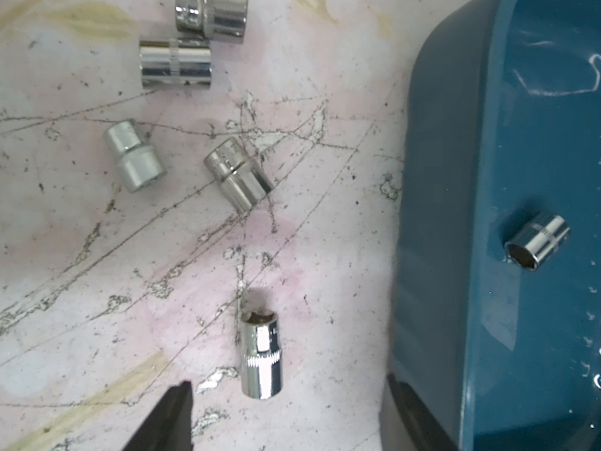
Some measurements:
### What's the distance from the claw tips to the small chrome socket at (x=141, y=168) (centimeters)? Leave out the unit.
9.1

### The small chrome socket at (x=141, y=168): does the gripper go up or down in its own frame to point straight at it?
up

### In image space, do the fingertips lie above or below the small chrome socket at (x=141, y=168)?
below

